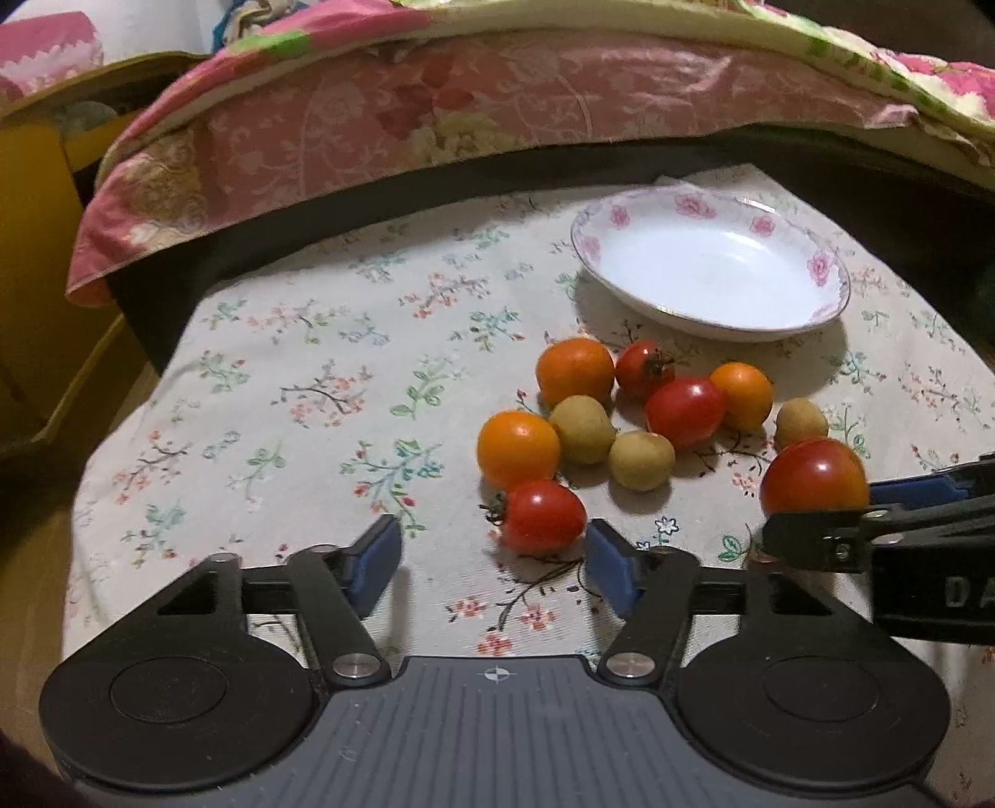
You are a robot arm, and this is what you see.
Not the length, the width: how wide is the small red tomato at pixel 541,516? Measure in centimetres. Roughly 2.9 centimetres
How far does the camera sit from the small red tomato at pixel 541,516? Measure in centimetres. Roughly 15.5 centimetres
